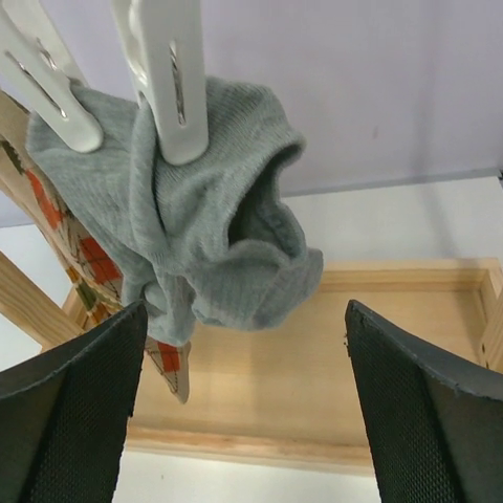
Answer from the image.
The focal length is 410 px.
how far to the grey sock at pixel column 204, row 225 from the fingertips 4.2cm.
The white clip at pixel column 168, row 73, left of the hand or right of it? Left.
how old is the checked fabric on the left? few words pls Can't tell from a photo.
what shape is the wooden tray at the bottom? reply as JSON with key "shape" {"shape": "rectangular"}
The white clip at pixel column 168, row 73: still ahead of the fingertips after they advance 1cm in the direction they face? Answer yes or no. Yes.
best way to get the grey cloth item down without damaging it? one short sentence Open the white clips holding it before pulling, so the fabric doesn't stretch or snag.
